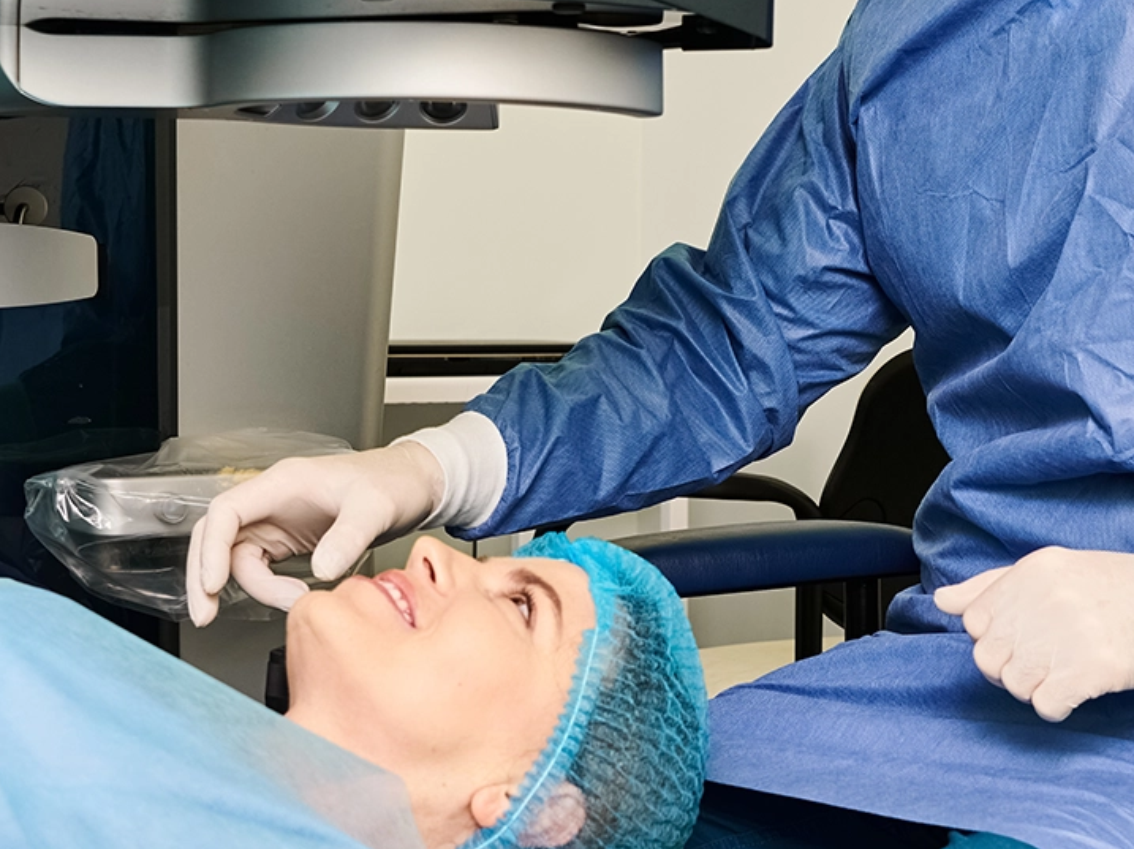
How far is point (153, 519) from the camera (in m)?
1.296
